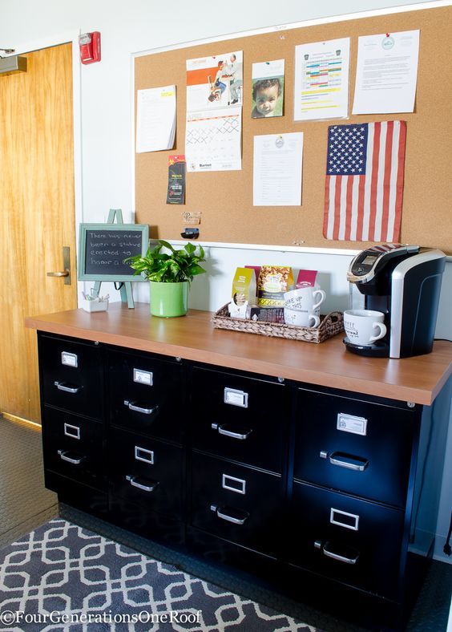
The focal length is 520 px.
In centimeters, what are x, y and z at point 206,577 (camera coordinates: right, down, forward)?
(-7, 92, 184)

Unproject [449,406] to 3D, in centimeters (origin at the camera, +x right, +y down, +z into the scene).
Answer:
(79, 32, 184)

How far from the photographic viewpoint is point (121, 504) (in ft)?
6.55

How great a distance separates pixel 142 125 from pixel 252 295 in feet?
3.32

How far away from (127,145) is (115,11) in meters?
0.60

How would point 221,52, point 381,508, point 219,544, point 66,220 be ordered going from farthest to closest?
point 66,220
point 221,52
point 219,544
point 381,508

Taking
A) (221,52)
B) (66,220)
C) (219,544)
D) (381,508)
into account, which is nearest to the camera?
(381,508)

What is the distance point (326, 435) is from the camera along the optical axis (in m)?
1.49

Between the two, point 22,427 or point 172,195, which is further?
point 22,427

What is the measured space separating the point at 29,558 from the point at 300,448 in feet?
3.75

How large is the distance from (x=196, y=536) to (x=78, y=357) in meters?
0.79

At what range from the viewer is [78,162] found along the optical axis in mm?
2645

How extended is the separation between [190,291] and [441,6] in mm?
1421

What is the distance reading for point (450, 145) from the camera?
5.65 ft

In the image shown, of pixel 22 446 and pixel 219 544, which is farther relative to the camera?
pixel 22 446

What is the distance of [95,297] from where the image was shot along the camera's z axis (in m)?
2.25

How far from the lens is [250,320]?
185 centimetres

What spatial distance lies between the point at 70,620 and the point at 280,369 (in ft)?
3.43

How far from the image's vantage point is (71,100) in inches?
104

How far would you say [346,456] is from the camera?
146cm

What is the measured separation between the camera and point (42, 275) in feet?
9.59

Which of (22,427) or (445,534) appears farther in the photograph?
(22,427)

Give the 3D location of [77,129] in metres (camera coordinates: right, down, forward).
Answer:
(-0.75, -0.94, 2.62)
